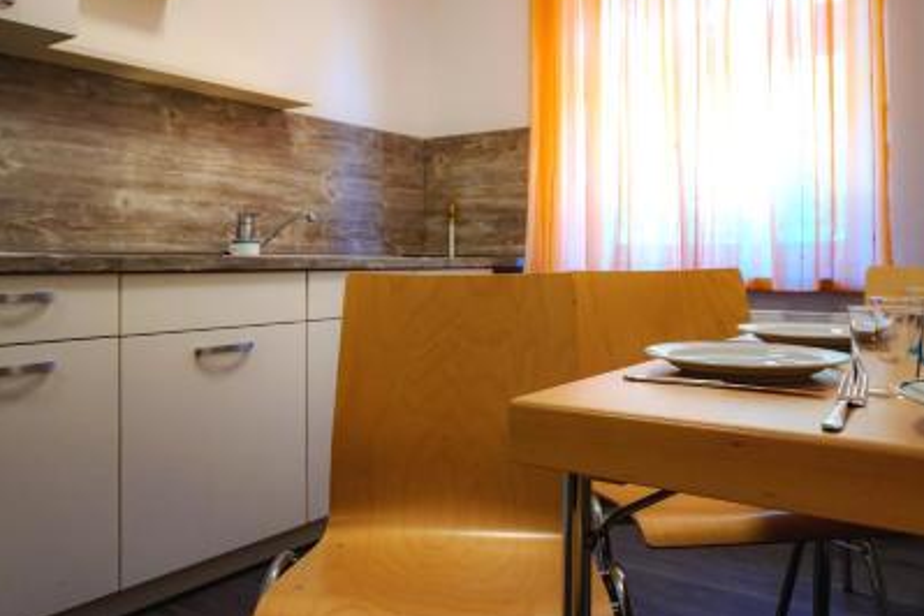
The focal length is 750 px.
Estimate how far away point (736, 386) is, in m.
0.706
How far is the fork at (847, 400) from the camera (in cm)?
63.6
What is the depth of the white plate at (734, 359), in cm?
76.1
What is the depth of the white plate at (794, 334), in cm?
108.4
